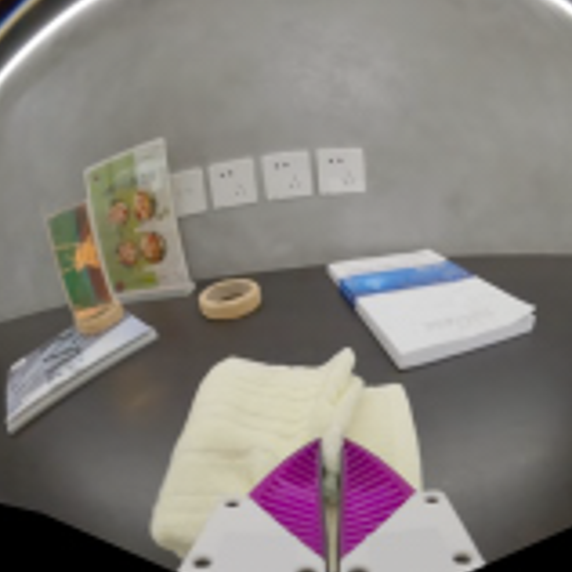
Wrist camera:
What's the camera depth reading for the surface at (436, 309)? (Unit: cm) Roughly is fine. Just the number.
38
Which of the two, the surface at (168, 280) or the surface at (150, 168), is further from the camera?
surface at (168, 280)
Camera-to-surface at (171, 190) range? (Unit: cm) Roughly is fine. Just the number.
60
What depth does the camera see the surface at (363, 251) at? (Unit: cm) Roughly is fine. Just the number.
63
Between the surface at (436, 309) and the surface at (400, 121), how far is it? (Unit: cm) Roughly is fine. Just the number.
39
